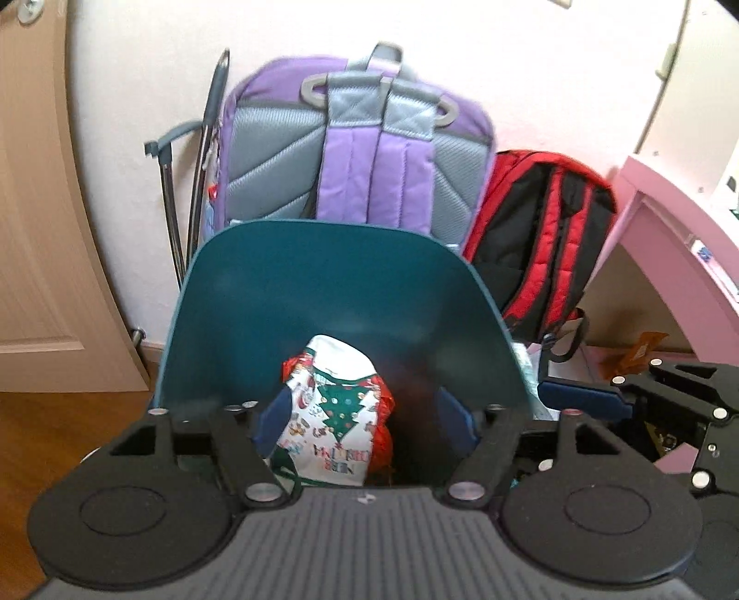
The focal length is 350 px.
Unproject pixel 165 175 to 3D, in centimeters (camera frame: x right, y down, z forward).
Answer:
(-28.6, -18.6, 40.6)

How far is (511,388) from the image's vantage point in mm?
215

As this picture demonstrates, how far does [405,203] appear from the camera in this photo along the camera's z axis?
336 mm

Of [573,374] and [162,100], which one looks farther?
[573,374]

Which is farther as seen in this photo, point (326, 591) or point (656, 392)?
point (656, 392)

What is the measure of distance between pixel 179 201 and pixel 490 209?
49.0 cm

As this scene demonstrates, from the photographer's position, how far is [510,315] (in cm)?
54.8

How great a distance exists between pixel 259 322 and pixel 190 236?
28.3 centimetres

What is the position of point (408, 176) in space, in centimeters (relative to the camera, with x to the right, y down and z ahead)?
(4.0, -12.6, 31.8)

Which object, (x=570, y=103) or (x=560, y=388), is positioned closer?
(x=560, y=388)

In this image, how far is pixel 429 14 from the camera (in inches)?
13.30

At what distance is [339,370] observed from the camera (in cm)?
36.3

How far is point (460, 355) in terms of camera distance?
0.933 ft

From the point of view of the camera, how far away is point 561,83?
1.290 ft

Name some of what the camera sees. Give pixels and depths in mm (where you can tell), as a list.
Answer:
- white Christmas-print bag (337, 429)
- red plastic bag (386, 434)
- dark teal trash bin (342, 295): 341 mm

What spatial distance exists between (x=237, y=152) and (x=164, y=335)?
651 millimetres

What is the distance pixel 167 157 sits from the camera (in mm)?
390

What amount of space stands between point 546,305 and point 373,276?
37.8 centimetres
